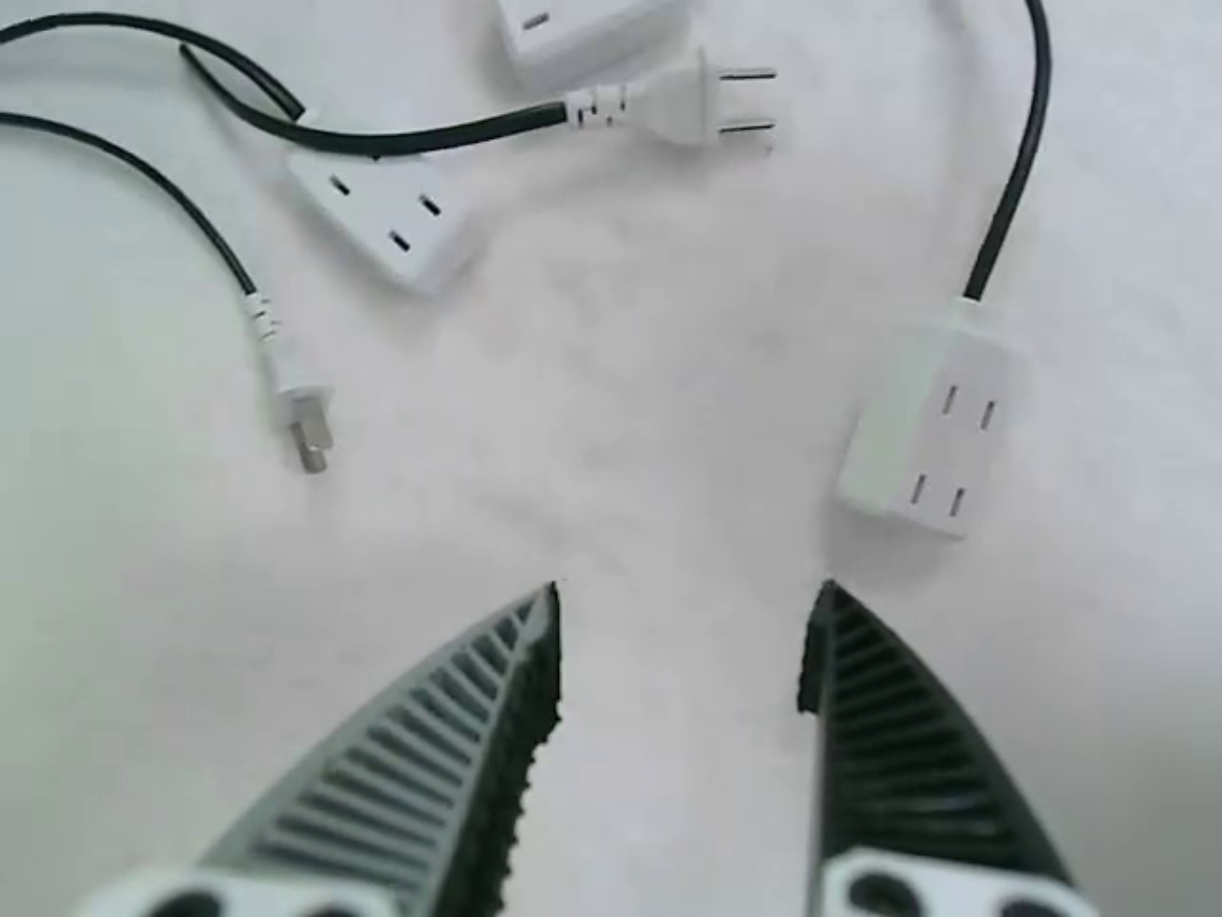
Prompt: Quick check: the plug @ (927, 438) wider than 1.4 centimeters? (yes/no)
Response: yes

